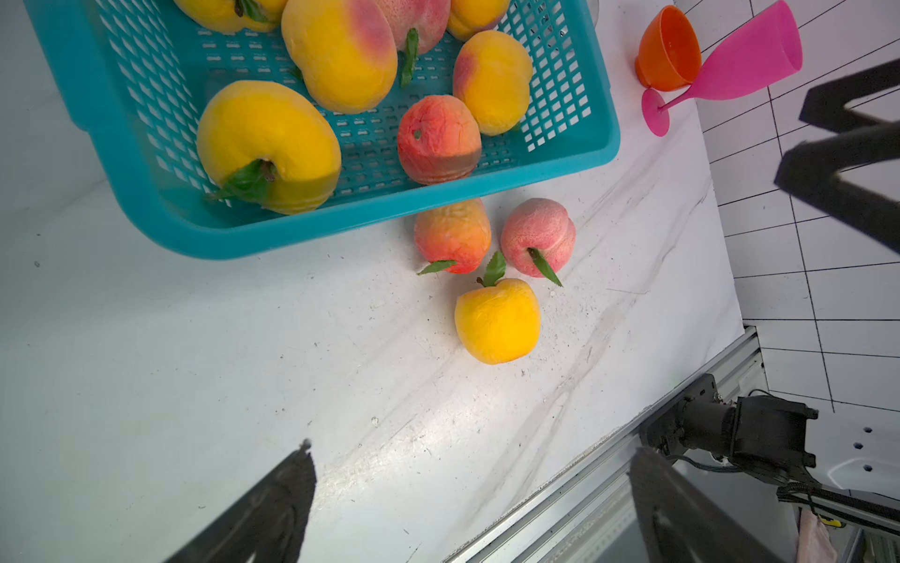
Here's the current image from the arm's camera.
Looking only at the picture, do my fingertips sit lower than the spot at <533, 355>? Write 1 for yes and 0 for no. 1
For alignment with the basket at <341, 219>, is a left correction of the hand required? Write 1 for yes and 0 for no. 1
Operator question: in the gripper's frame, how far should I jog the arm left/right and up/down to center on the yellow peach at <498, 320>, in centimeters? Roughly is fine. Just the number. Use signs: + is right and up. [+3, -5]
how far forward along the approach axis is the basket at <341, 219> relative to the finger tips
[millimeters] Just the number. 104
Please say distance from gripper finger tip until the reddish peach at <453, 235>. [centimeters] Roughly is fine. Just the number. 17
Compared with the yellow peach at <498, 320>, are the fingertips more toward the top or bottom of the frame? bottom
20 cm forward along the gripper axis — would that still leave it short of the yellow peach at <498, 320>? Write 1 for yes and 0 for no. 0
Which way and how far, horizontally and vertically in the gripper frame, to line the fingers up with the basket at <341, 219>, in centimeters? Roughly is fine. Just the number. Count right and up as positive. [-7, +4]
